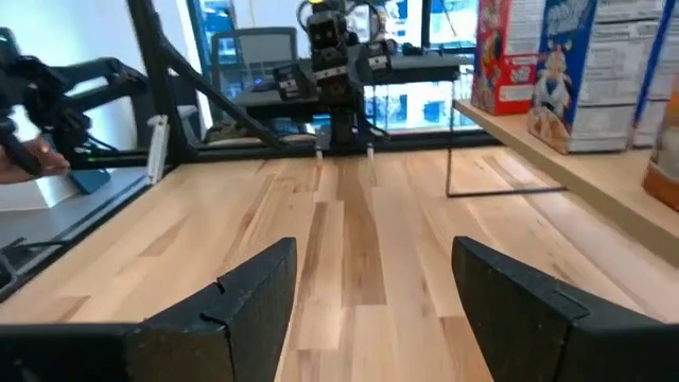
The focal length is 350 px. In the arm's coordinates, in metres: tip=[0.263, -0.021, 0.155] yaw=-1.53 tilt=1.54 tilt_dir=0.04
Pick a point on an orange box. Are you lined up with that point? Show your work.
Orange box: pixel (661, 180)
Spot straight below the gripper: below the picture
Offset right in the picture ≈ 0.150 m
Offset up in the picture ≈ 0.069 m
Picture right, in the arm's axes = (cos(yaw), sin(yaw)) = (cos(-1.53), sin(-1.53)) = (0.041, -0.999)
Picture up, in the arm's axes = (-sin(yaw), cos(yaw)) = (0.999, 0.041)
Move = offset right × picture right + offset up × picture up = 0.150 × (0.041, -0.999) + 0.069 × (0.999, 0.041) = (0.075, -0.147) m
Target = tip + move = (0.263, -0.021) + (0.075, -0.147) = (0.338, -0.168) m
Distance to move = √(0.075² + (-0.147)²) = 0.165 m
Lined up (within 0.02 m)? 0.165 ≥ 0.02, so no
